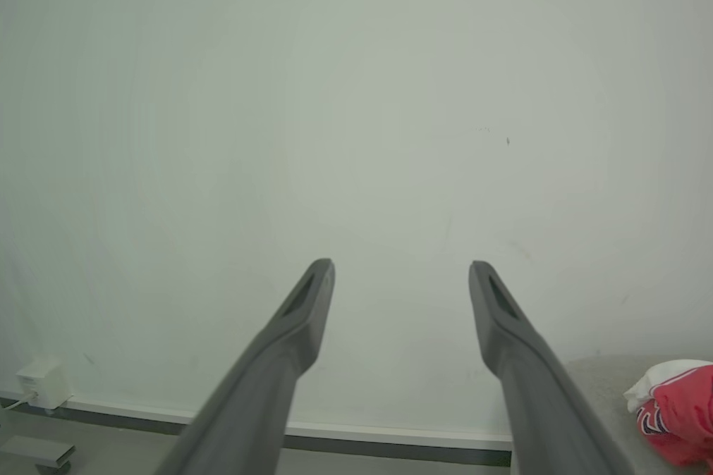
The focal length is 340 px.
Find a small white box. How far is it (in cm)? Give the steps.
Location: (42, 380)
Edges: (34, 361), (54, 408)
Size in pixels = √((54 − 34)² + (408 − 361)²) = 51 px
Physical size ≈ 11.8 cm
Distance from the camera = focal length × physical size / size in pixels = 340 × 11.8 / 51 = 78.7 cm
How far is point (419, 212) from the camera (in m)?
0.528
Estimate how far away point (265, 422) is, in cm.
6.5
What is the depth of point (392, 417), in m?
0.664
